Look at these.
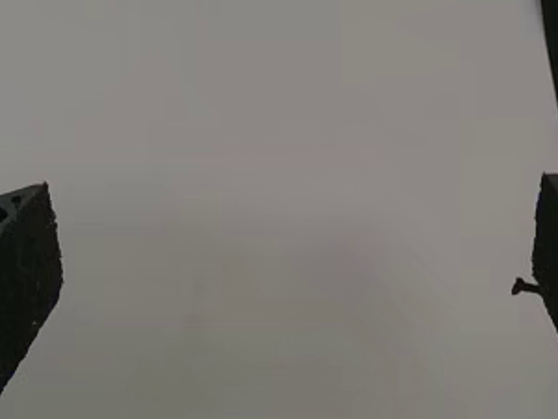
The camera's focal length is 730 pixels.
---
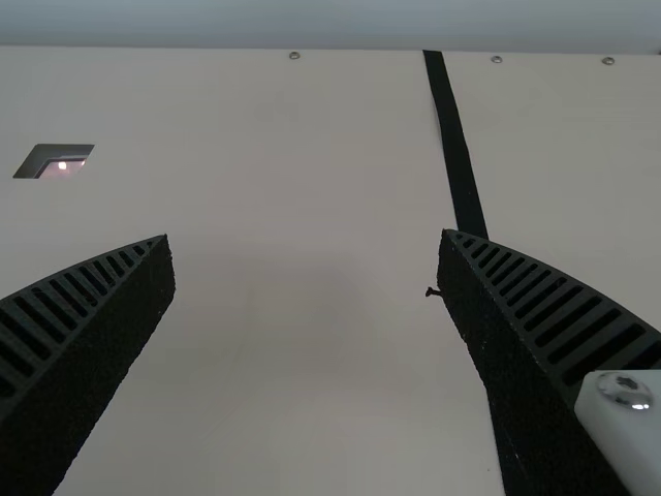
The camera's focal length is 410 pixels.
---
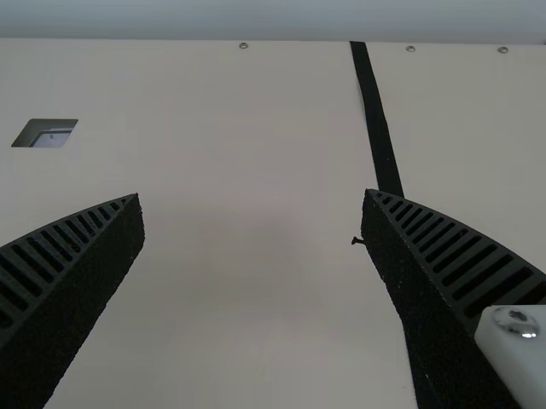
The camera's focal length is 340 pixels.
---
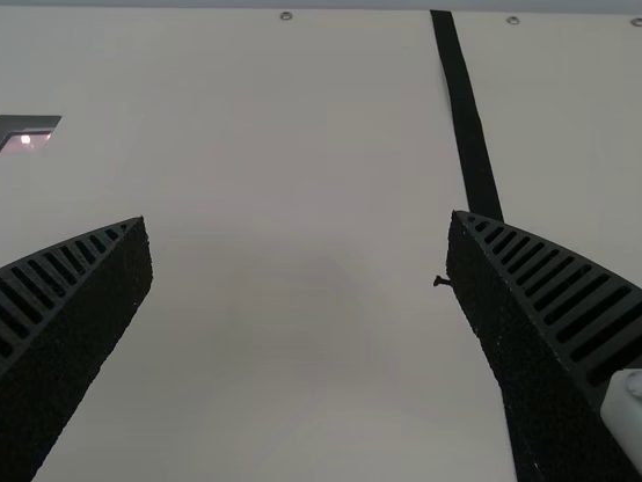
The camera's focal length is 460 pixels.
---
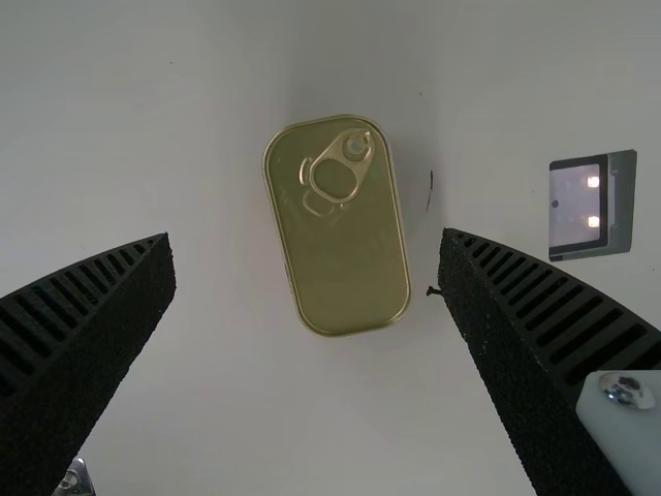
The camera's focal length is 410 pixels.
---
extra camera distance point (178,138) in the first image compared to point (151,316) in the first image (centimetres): 5.9
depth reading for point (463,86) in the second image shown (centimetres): 47.2
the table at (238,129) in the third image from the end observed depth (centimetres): 40.0
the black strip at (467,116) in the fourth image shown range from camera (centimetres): 40.2
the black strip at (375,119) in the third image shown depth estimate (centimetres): 40.6
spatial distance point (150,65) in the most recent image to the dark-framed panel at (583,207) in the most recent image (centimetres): 25.6
